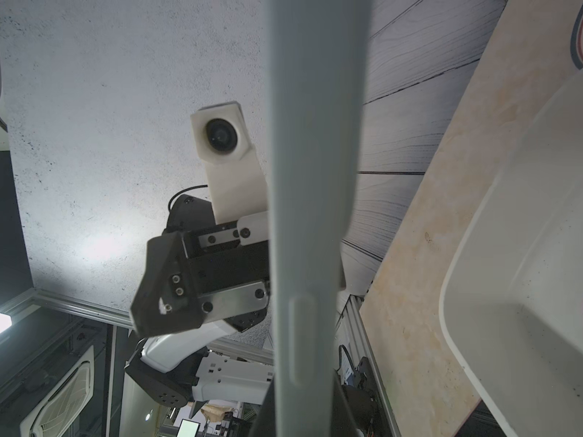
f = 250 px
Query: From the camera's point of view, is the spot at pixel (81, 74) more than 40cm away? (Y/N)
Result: Y
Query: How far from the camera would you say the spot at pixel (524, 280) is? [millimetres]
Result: 248
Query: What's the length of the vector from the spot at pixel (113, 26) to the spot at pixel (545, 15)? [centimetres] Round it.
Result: 81
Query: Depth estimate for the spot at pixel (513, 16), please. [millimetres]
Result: 399
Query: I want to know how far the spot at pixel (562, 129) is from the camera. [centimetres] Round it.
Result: 21
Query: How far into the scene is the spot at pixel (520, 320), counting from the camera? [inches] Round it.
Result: 9
